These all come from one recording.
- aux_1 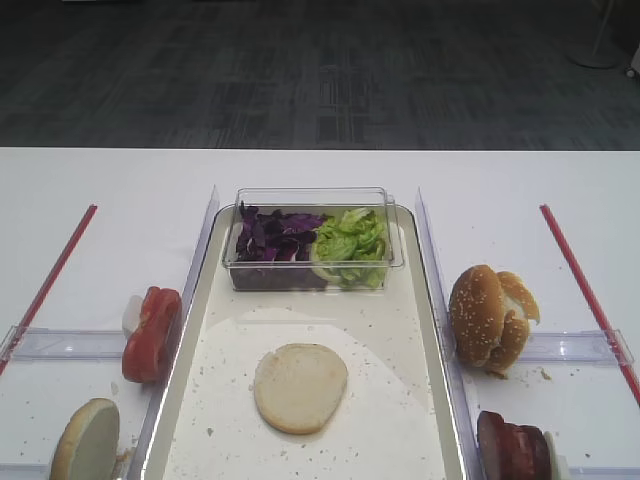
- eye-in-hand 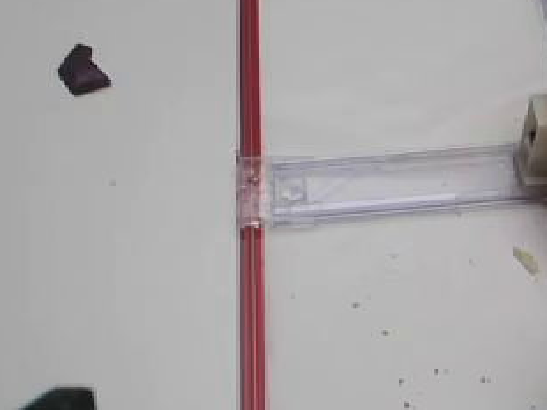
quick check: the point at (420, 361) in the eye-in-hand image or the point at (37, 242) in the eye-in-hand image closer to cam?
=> point at (420, 361) in the eye-in-hand image
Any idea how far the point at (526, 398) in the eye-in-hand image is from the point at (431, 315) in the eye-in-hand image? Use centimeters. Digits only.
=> 5.3
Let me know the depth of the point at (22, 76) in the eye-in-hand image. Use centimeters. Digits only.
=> 47.2
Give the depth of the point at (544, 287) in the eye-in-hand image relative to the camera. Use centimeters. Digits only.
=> 36.4
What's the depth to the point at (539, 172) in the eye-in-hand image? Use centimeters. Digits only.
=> 38.5
